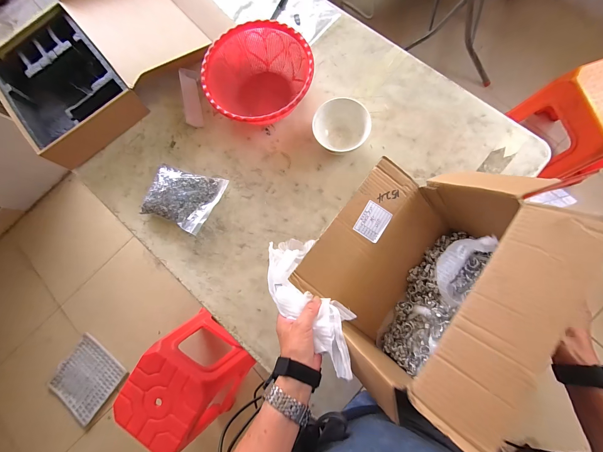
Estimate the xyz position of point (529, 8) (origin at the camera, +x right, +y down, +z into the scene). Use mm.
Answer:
(1047, -1001, 1205)

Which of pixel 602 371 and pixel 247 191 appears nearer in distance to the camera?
pixel 602 371

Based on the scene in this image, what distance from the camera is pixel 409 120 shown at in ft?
2.08

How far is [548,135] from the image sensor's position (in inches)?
49.39

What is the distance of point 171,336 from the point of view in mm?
972

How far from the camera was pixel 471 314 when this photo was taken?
29.5 centimetres

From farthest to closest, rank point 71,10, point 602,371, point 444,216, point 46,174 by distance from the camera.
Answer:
point 46,174
point 71,10
point 444,216
point 602,371

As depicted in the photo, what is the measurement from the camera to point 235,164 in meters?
0.66

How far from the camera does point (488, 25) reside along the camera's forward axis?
1271 mm

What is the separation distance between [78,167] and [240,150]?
16.88 inches

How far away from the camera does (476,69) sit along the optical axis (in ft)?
4.16

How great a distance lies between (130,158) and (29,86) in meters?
0.36

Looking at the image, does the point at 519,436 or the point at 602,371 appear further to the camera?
the point at 519,436

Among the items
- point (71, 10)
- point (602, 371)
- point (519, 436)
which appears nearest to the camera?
point (602, 371)

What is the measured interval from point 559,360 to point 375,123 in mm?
528

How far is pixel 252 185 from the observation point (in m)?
0.64

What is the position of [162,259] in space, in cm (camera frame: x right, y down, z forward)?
(-33.4, 8.0, 63.1)

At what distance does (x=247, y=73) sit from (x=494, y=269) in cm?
68.5

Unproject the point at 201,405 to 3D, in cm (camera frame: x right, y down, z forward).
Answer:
(-31.5, 56.9, 83.3)

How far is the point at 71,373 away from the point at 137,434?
0.77 metres

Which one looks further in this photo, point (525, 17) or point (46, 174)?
point (46, 174)

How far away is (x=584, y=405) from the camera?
324 millimetres

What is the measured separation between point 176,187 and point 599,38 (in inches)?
68.57
